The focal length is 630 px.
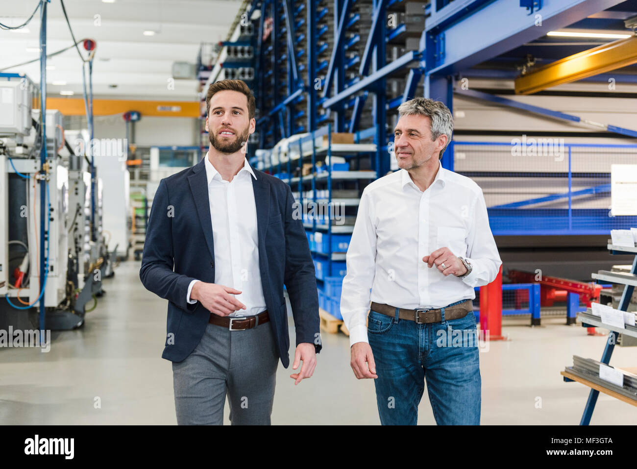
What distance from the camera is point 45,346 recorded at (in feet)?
21.4

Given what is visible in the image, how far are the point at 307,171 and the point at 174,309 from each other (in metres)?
7.77

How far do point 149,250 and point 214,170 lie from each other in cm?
34

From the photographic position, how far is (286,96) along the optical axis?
1277cm

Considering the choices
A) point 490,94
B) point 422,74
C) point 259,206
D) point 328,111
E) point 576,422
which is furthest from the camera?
point 328,111

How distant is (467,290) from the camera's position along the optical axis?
2.30 metres

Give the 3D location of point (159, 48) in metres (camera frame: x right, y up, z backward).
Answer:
(-5.08, 5.94, -20.11)

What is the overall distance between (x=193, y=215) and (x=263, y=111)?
12685 mm

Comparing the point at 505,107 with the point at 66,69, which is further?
the point at 66,69

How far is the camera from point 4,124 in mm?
5914

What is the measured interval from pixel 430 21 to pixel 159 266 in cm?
458

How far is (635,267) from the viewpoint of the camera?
331 cm

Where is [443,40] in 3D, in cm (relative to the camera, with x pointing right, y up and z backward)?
(115, 179, -581)

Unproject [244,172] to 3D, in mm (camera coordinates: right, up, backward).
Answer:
(-253, 212, -2146)

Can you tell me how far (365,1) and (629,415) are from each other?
657cm

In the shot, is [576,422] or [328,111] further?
[328,111]

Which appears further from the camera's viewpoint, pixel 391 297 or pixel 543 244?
pixel 543 244

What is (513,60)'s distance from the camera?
24.3ft

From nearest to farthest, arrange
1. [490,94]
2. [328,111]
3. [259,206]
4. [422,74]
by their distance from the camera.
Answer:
1. [259,206]
2. [422,74]
3. [490,94]
4. [328,111]

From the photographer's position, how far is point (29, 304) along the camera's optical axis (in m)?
6.52

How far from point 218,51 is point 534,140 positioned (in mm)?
8310

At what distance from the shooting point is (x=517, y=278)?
8094 mm

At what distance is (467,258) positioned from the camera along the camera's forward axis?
2348 mm
